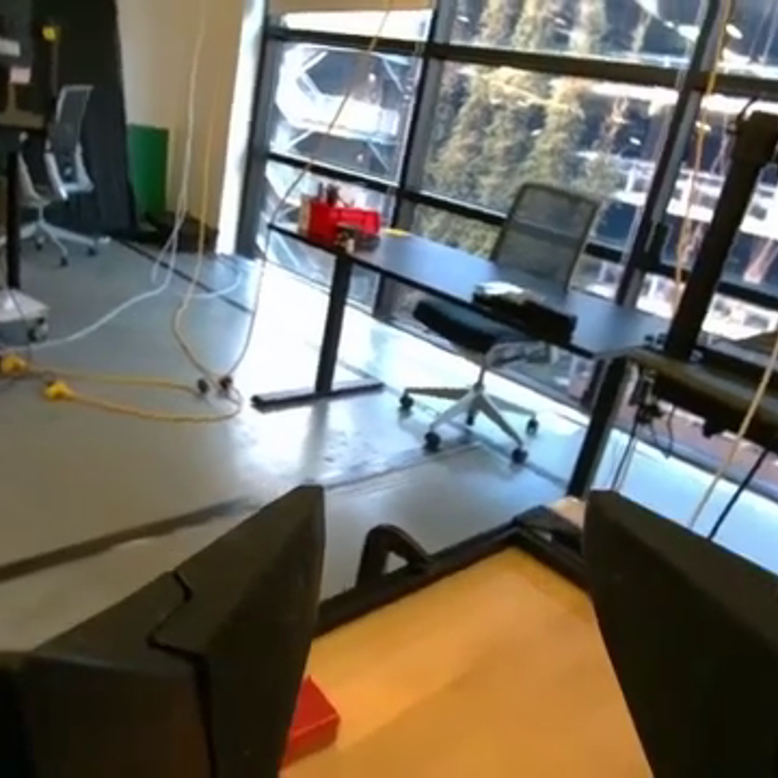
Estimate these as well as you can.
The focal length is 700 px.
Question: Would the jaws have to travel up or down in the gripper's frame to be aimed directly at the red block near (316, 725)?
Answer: Down.

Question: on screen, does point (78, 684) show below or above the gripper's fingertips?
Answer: Below.

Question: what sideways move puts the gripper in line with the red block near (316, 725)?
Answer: Left by 6.0 centimetres.

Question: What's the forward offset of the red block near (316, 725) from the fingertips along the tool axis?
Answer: 28.0 centimetres.

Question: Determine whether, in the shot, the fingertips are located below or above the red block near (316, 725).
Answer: Above.

